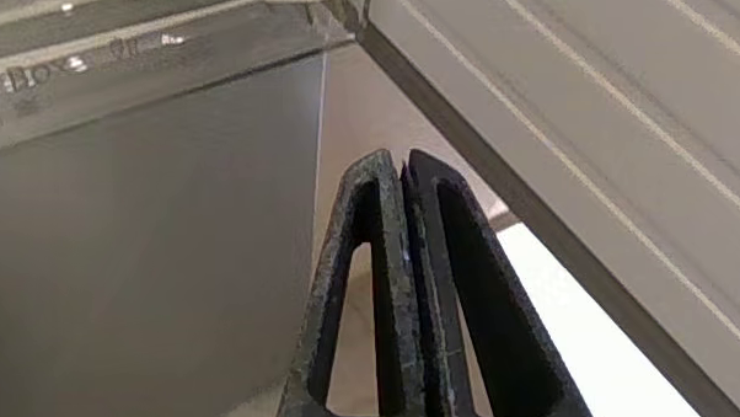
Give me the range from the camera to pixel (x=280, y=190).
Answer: ~0.857 m
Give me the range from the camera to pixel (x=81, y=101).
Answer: ~0.414 m
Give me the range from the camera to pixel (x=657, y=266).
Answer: ~0.363 m
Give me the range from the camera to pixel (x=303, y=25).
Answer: ~0.474 m
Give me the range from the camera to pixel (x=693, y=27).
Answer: ~0.294 m
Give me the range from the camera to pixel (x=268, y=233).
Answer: ~0.902 m
